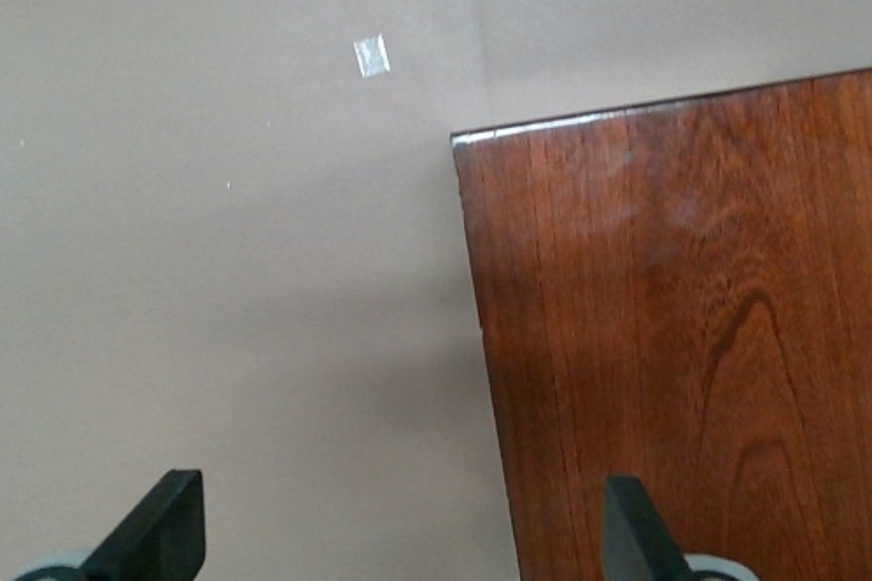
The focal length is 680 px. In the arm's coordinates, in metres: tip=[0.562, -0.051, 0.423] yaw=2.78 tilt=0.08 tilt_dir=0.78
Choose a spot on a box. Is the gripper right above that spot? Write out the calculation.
Box: pixel (706, 366)
Spot straight below the gripper: (453, 225)
Error right in the image ≈ 0.148 m
Error up in the image ≈ -0.053 m
Image right, in the arm's axes = (cos(yaw), sin(yaw)) = (cos(2.78), sin(2.78)) = (-0.935, 0.354)
Image up, in the arm's axes = (-sin(yaw), cos(yaw)) = (-0.354, -0.935)
Move = error right × image right + error up × image up = 0.148 × (-0.935, 0.354) + (-0.053) × (-0.354, -0.935) = (-0.120, 0.102) m
Goal = tip + move = (0.562, -0.051) + (-0.120, 0.102) = (0.442, 0.051) m
Distance to move = √((-0.120)² + 0.102²) = 0.157 m
Lined up (within 0.02 m)? 0.157 ≥ 0.02, so no
